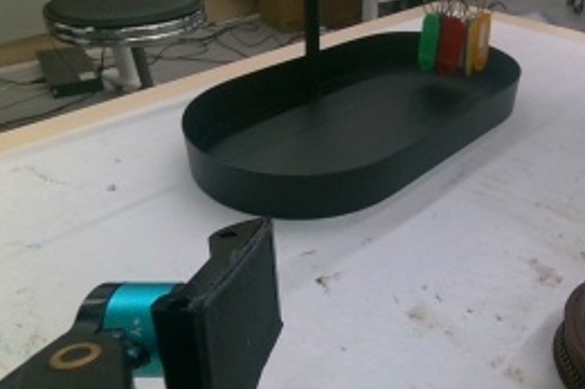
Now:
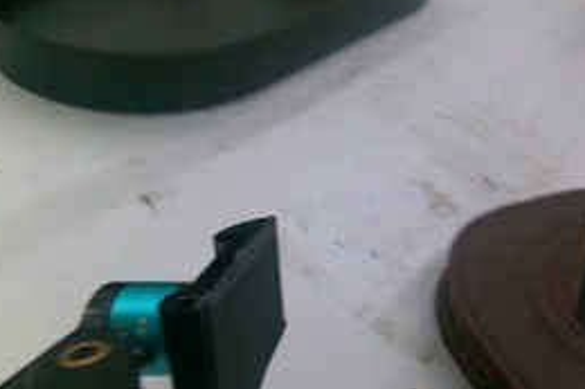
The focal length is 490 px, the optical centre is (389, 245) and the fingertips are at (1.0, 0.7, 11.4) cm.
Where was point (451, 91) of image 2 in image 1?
[543, 183]
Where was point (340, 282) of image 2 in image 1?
[475, 339]
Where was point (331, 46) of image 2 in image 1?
[441, 155]
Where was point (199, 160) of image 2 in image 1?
[352, 251]
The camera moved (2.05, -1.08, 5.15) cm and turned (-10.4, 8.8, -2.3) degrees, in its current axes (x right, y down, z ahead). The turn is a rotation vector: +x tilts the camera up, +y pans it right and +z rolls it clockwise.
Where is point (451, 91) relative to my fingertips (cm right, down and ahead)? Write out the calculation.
In image 1: (543, 183)
Lens distortion: small
Without the rotation = (543, 183) rotated by (10.4, -8.8, 2.3) degrees = (472, 98)
Shift in x = 472 − 451 = 21 px
Pixels from centre = 472 − 389 = 83 px
Depth = (focal length × move right − pixels from centre × move ahead) / shift = (490 × 2.05 − 83 × 5.15) / 21 = (1004.5 − 427.45) / 21 = 577.05 / 21 = 27.5 cm
Right of the camera = (x − centre x) × depth / focal length = (451 − 389) × 27.5 / 490 = 3.5 cm
Down from the camera = (y − centre y) × depth / focal length = (91 − 245) × 27.5 / 490 = -8.6 cm
From the fingertips = (right, down, depth) − fingertips = (3.5, -8.6, 27.5) − (1.0, 0.7, 11.4) = (2.5, -9.3, 16.1) cm
Is that point where the fingertips would close? no
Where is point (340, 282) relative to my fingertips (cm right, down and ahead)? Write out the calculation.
In image 1: (475, 339)
Lens distortion: small
Without the rotation = (475, 339) rotated by (10.4, -8.8, 2.3) degrees = (396, 250)
Shift in x = 396 − 340 = 56 px
Pixels from centre = 396 − 389 = 7 px
Depth = (focal length × move right − pixels from centre × move ahead) / shift = (490 × 2.05 − 7 × 5.15) / 56 = (1004.5 − 36.05) / 56 = 968.45 / 56 = 17.3 cm
Right of the camera = (x − centre x) × depth / focal length = (340 − 389) × 17.3 / 490 = -1.7 cm
Down from the camera = (y − centre y) × depth / focal length = (282 − 245) × 17.3 / 490 = 1.3 cm
From the fingertips = (right, down, depth) − fingertips = (-1.7, 1.3, 17.3) − (1.0, 0.7, 11.4) = (-2.7, 0.6, 5.9) cm
Is that point where the fingertips would close? no
